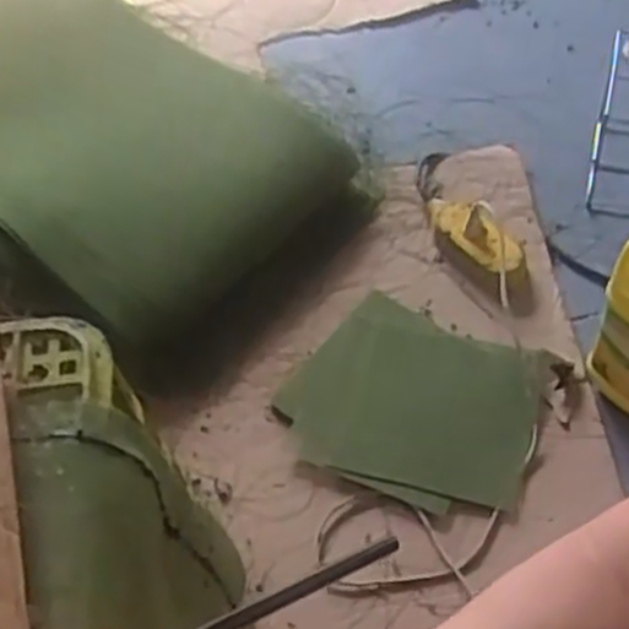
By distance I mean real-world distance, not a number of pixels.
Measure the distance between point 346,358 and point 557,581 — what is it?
0.57m

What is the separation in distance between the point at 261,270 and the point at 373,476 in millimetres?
285

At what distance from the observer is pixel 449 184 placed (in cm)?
111.4

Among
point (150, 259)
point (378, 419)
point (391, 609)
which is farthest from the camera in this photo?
point (150, 259)

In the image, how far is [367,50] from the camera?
1.25 m

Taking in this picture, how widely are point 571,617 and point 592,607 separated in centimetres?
1.1

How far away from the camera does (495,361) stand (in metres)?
0.99

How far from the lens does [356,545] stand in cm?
89.9

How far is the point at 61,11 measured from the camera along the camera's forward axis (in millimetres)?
1249

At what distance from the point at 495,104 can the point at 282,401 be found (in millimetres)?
482

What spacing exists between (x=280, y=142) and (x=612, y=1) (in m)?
0.53

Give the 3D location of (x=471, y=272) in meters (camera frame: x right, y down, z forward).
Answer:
(0.171, -0.044, 1.049)

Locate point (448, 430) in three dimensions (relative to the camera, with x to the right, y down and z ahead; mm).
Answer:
(133, 115, 947)

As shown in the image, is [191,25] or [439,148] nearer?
[439,148]

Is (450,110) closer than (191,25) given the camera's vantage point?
Yes

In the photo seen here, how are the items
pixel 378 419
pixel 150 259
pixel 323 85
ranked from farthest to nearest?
pixel 323 85 → pixel 150 259 → pixel 378 419

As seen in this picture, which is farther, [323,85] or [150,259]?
[323,85]

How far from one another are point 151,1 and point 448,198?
1.752ft

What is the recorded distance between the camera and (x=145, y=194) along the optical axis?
108.3 centimetres

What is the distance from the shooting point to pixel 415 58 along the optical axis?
4.120 feet

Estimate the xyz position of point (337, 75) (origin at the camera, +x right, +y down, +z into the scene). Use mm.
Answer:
(32, -285, 1215)

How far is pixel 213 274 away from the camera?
1084mm

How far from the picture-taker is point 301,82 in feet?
3.84
